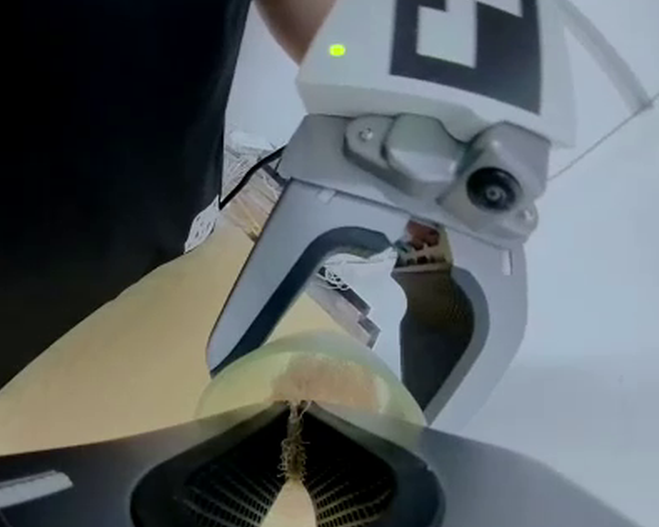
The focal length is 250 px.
[request] distance from camera to the surface at (149, 294)? No need to be exact. Reply in plain English.
[reply] I'd say 230 millimeters.
[request] The surface at (144, 339) is less than 440 millimeters from camera, true? Reply YES or NO.
[reply] YES
[request] If I drew a straight line from the surface at (144, 339) to the surface at (186, 329), how long would it be? No need to be exact. Reply in plain English.
[reply] That's roughly 45 millimeters.
[request] Camera distance of the surface at (389, 316)? No need to be exact. Reply in plain English.
[reply] Around 1276 millimeters.
[request] Guess how far the surface at (120, 371) is from the lens. No need to be exact. Reply in plain English.
[reply] 179 millimeters.
[request] For this image, determine the depth of the surface at (246, 501). No need to be exact. Reply in plain English.
[reply] Close to 55 millimeters.
[request] What's the distance to the surface at (186, 329) from the camera position? No need to be exact. Reply in plain English.
[reply] Roughly 236 millimeters from the viewpoint.
[request] What distance is the surface at (155, 476) from the camera at? No need to be exact. Reply in plain English.
[reply] Somewhere near 33 millimeters.
